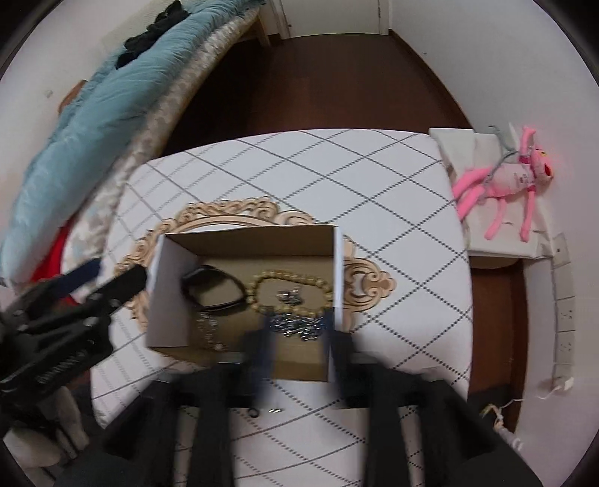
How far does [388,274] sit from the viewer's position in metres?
0.230

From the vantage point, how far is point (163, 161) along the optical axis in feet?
1.178

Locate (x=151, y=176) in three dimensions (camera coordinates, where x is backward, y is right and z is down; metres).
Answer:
(-0.354, -0.276, -0.148)

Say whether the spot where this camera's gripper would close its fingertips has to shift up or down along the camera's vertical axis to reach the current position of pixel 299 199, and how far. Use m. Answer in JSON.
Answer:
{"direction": "up", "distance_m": 0.104}

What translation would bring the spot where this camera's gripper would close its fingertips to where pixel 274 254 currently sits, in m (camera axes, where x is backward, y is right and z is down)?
(-0.120, -0.026, -0.037)

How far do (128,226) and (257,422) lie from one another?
0.364 metres

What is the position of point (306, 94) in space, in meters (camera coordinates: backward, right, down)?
(-0.994, 0.045, -0.831)

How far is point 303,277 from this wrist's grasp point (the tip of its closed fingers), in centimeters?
11.2

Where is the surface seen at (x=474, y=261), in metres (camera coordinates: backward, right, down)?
(-0.504, 0.490, 0.018)

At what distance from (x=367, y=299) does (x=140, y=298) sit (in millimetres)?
305

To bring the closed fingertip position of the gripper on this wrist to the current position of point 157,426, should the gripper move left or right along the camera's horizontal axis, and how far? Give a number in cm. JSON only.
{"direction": "left", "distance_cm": 4.3}

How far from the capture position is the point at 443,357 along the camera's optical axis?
0.190 m

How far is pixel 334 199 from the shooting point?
26.8 centimetres

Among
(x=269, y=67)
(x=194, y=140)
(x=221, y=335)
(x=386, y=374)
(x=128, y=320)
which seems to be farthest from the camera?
(x=269, y=67)

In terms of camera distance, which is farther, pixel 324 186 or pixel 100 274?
pixel 100 274

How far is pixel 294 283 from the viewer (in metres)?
0.242

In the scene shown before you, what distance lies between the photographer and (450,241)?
22.6cm

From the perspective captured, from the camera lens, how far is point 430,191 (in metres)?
0.249

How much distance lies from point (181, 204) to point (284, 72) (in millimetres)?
1337

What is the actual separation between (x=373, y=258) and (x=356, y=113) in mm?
948

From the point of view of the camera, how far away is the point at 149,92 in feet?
1.269

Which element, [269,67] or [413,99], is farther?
[269,67]

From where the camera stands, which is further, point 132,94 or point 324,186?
point 132,94

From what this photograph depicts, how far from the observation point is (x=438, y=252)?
0.741ft

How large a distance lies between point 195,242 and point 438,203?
0.945 feet

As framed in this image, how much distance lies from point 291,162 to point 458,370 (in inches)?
13.04

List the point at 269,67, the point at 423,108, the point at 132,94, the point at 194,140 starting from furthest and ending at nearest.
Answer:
the point at 269,67 → the point at 194,140 → the point at 423,108 → the point at 132,94
